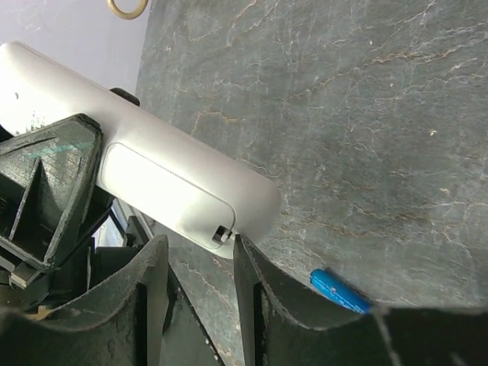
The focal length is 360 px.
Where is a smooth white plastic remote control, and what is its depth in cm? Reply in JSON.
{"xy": [180, 182], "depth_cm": 14.3}
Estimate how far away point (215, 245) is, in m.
0.153
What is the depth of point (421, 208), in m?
0.158
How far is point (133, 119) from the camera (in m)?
0.147
